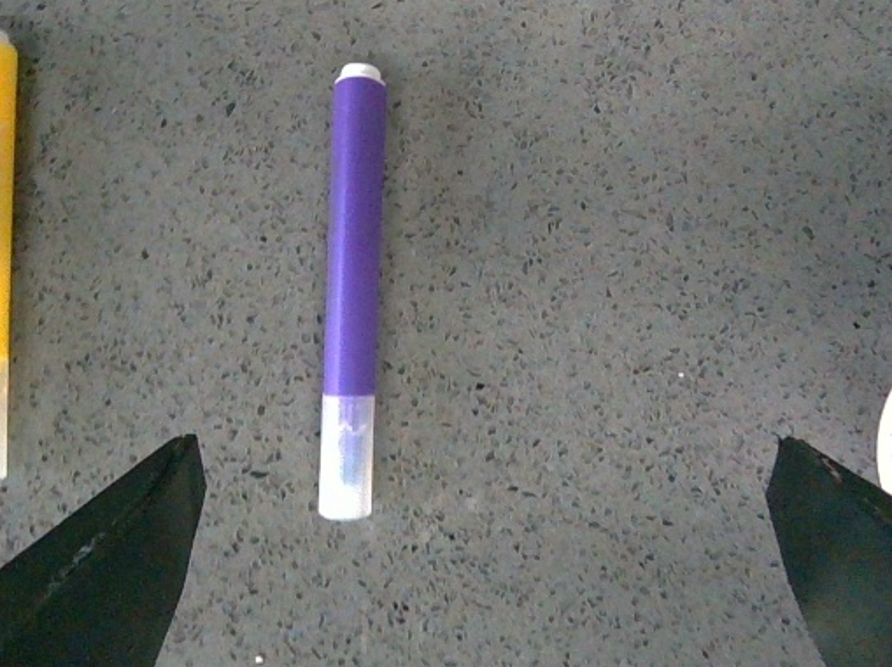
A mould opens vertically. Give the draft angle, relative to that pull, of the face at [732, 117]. 90°
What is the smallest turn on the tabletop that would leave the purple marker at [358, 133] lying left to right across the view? 88°
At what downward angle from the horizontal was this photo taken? 84°
